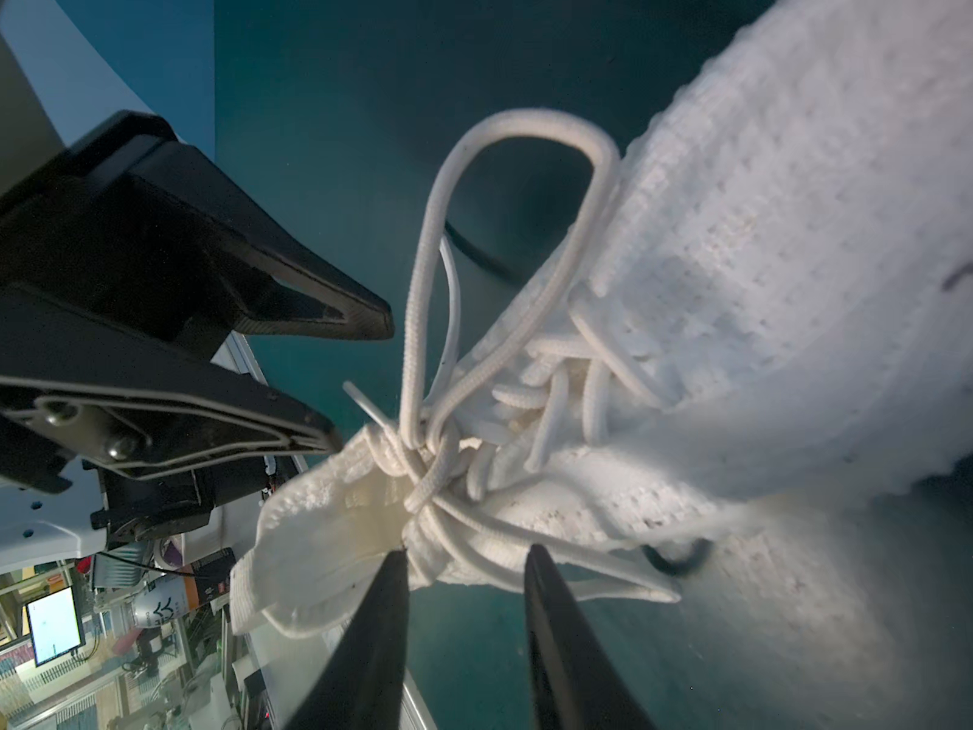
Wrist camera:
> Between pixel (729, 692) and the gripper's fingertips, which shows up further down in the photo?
pixel (729, 692)
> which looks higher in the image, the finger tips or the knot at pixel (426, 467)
the knot at pixel (426, 467)
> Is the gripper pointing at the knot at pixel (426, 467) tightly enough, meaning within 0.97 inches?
yep
